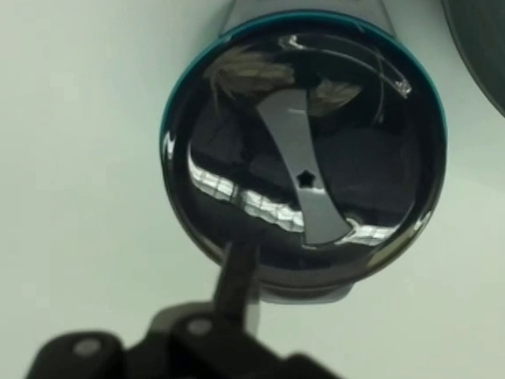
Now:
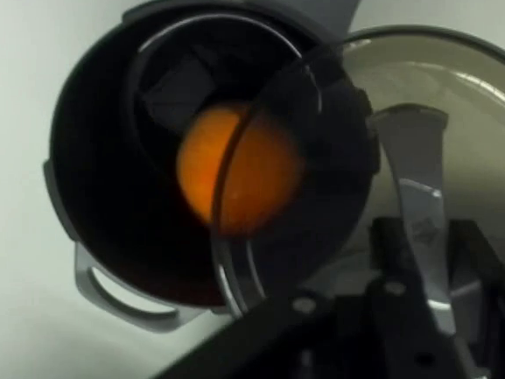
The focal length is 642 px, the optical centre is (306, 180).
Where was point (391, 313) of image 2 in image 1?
on the gripper
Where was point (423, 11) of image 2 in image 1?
out of view
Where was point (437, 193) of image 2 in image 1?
moved
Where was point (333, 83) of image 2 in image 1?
moved
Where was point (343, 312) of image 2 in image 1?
on the gripper
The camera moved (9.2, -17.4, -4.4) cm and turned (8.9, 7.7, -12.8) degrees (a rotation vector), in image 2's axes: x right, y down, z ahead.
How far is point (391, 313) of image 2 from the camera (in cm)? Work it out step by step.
Match in image 1: it moves with the camera, so can't triangulate
Estimated depth ≈ 11.6 cm
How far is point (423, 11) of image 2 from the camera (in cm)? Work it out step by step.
Match in image 1: out of view, so can't triangulate
Estimated depth ≈ 29.6 cm
